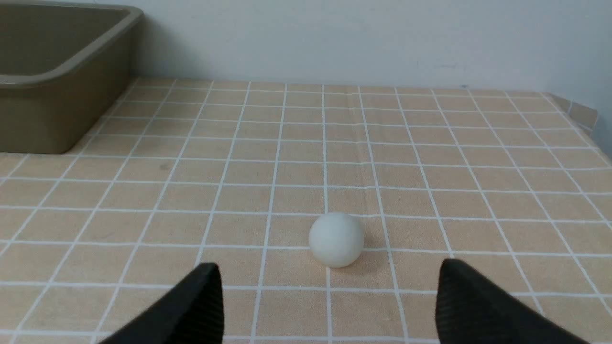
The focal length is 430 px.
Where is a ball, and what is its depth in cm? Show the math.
Pixel: (336, 240)
Edges: (308, 240), (364, 240)
Apparent size = 364 - 308 = 56 px
Real size: about 4.0 cm
Distance from the camera = focal length * real size / apparent size = 430 * 4.0 / 56 = 30.7 cm
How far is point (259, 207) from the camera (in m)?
0.374
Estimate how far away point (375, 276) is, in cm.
31.5
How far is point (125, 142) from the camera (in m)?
0.450
